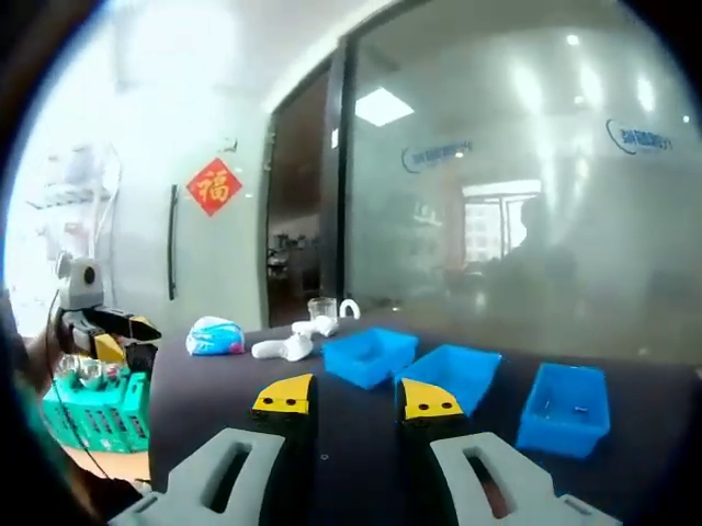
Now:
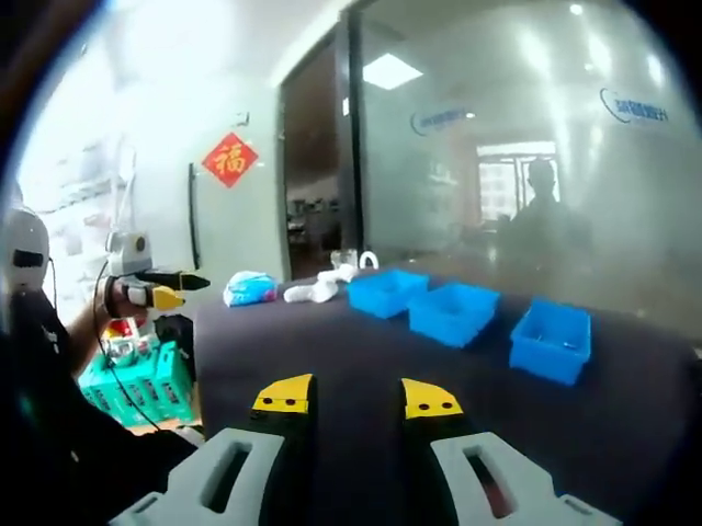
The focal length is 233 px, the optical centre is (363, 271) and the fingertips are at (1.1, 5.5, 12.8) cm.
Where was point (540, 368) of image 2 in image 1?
[550, 445]
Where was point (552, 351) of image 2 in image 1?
[565, 429]
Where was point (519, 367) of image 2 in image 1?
[526, 446]
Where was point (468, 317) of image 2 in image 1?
[466, 388]
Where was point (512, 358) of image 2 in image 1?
[519, 439]
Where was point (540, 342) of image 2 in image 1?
[551, 420]
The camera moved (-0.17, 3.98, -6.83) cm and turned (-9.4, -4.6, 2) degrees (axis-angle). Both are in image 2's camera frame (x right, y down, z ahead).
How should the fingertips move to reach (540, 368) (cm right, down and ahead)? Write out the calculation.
In image 1: (550, 445)
Lens distortion: too large to triangulate
Depth by eye: about 21.9 cm
Right of the camera: about 23.1 cm
Down from the camera: about 12.8 cm
Offset = (right, down, depth) - fingertips = (23.1, 12.8, 21.9) - (1.1, 5.5, 12.8) = (22.0, 7.3, 9.1) cm
Would the fingertips close on that exact spot? no
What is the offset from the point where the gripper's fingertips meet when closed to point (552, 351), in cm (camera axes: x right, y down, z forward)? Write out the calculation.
In image 1: (565, 429)
Lens distortion: too large to triangulate
Depth by eye: about 20.4 cm
Right of the camera: about 23.3 cm
Down from the camera: about 9.9 cm
Offset = (right, down, depth) - fingertips = (23.3, 9.9, 20.4) - (1.1, 5.5, 12.8) = (22.2, 4.4, 7.6) cm
Would the fingertips close on that exact spot? no
